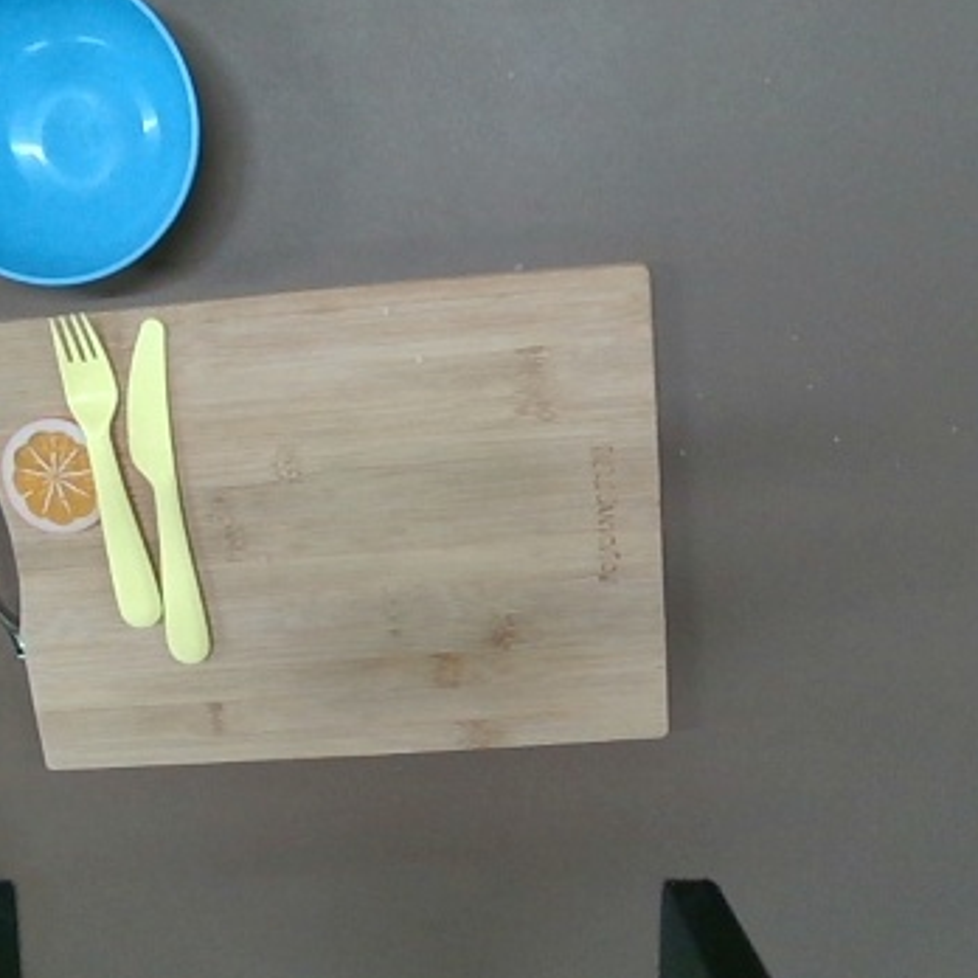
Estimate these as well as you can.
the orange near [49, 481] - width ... 47 mm
